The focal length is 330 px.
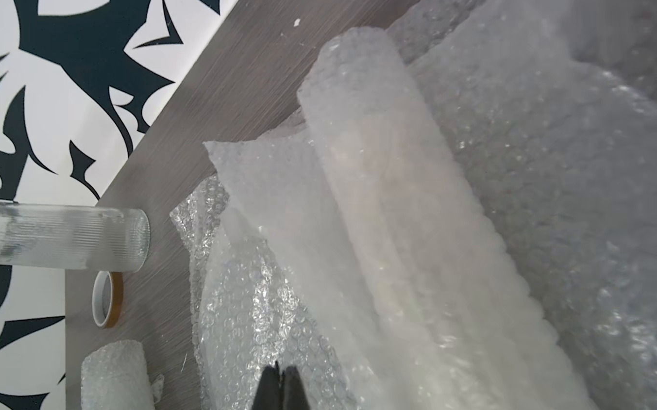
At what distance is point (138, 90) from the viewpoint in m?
0.461

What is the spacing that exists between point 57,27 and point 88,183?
0.308 m

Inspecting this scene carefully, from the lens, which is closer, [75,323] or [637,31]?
[637,31]

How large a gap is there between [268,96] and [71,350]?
64.3 centimetres

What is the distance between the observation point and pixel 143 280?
1.464ft

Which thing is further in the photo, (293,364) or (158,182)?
(158,182)

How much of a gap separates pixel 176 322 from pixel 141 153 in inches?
11.36

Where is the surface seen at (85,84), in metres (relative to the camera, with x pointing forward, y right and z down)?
(0.422, -0.350, -0.162)

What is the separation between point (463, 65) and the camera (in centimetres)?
20.0

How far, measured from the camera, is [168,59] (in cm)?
44.1

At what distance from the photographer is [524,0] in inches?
7.42

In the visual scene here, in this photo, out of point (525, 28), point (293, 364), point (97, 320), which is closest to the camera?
point (525, 28)

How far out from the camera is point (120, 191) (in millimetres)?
557

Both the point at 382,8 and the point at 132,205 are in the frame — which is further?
the point at 132,205

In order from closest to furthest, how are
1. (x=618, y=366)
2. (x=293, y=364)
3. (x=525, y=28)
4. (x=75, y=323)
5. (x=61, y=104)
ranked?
(x=618, y=366)
(x=525, y=28)
(x=293, y=364)
(x=61, y=104)
(x=75, y=323)

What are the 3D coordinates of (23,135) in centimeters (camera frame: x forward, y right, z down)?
(44.7, -47.6, -10.2)

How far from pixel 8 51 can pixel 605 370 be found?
0.600 metres

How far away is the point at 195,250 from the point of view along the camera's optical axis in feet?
1.153

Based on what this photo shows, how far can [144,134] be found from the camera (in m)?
0.526

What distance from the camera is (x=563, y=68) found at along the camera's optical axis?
0.173 meters

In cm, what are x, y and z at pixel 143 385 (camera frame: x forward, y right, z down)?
(37.2, -22.4, 20.3)

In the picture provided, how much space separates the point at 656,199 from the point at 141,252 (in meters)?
0.491

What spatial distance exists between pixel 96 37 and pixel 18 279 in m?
0.562
